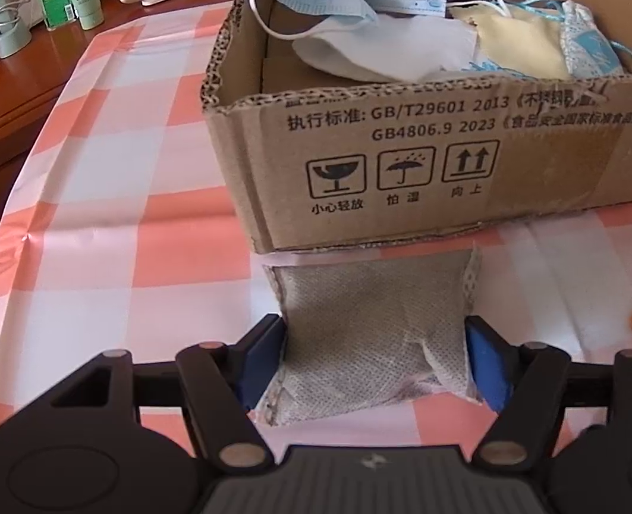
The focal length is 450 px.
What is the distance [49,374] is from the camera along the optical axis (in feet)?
0.530

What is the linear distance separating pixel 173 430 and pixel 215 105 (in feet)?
0.361

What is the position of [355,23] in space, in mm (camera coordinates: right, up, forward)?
(20, 133, 229)

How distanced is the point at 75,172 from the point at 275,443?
7.51 inches

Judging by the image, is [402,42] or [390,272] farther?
[402,42]

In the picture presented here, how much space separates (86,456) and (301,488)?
0.034 meters

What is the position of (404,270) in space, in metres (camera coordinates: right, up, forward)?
(0.030, -0.005, 0.149)

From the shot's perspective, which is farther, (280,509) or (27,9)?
(27,9)

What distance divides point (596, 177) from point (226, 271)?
0.164 meters

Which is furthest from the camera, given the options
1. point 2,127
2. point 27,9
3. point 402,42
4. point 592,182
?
point 27,9

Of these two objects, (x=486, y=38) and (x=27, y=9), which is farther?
(x=27, y=9)

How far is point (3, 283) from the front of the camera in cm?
18.9

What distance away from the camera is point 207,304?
17.8 centimetres

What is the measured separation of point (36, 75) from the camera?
0.430 metres

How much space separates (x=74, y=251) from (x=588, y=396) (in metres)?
0.215

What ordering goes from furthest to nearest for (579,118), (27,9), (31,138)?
(27,9) → (31,138) → (579,118)

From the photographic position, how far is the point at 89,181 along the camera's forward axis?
0.224 m

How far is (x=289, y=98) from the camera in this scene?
0.123 metres

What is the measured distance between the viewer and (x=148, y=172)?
225mm

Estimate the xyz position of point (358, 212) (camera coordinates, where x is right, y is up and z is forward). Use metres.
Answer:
(0.016, 0.017, 0.166)

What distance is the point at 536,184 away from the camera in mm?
162

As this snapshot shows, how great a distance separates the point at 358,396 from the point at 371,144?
0.265ft

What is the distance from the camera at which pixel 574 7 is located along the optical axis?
219 mm
